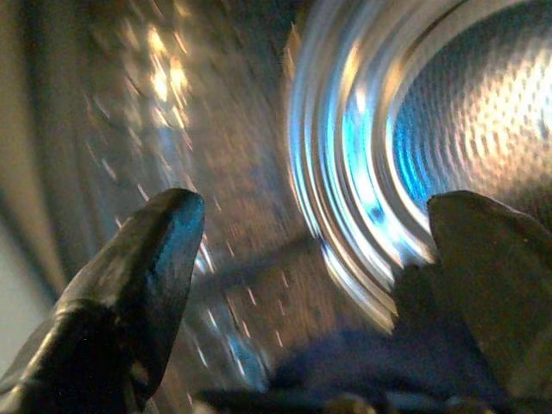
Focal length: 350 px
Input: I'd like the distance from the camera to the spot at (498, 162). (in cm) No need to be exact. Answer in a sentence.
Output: The spot at (498, 162) sits 43 centimeters from the camera.
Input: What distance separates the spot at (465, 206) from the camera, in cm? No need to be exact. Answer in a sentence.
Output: Along the camera's viewing axis, the spot at (465, 206) is 8 centimeters out.
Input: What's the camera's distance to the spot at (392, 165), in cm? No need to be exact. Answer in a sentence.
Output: The spot at (392, 165) sits 50 centimeters from the camera.
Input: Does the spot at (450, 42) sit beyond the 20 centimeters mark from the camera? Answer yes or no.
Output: yes
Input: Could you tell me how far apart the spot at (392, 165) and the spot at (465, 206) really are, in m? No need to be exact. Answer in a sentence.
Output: distance from the spot at (392, 165) to the spot at (465, 206) is roughly 0.43 meters
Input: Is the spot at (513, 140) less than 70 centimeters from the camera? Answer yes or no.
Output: yes
